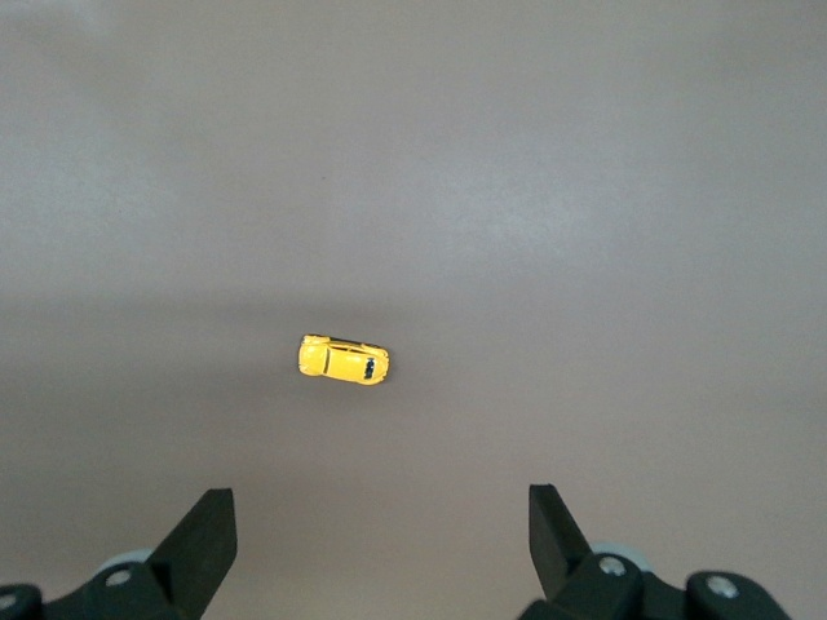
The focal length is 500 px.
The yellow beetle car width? Around 4.7cm
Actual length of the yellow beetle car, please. Around 10.5cm
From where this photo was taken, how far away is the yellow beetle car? Around 57.2cm
